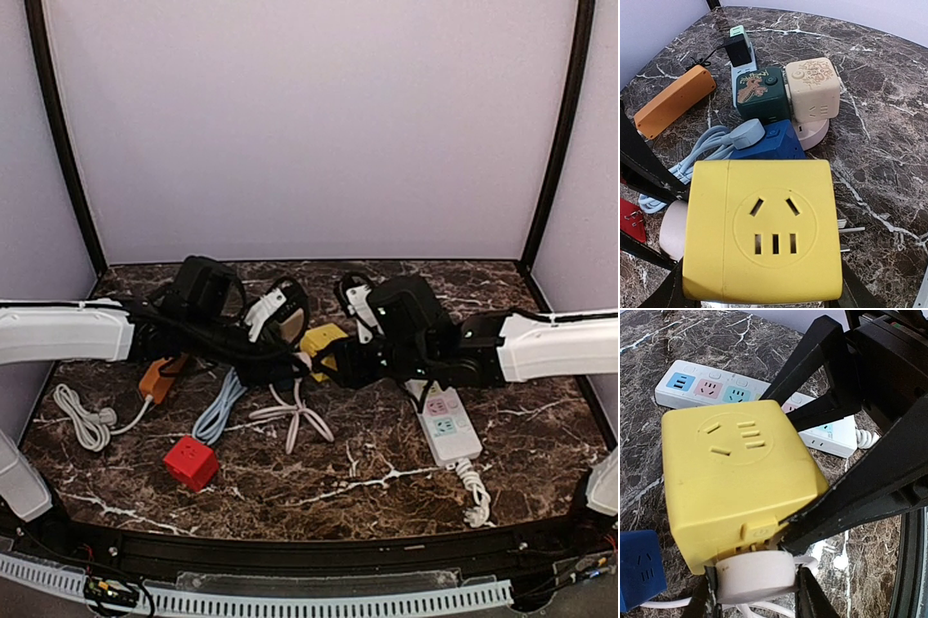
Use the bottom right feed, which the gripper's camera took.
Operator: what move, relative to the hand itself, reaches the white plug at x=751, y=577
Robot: 5 millimeters to the left, 19 millimeters up and 12 millimeters back to get there.
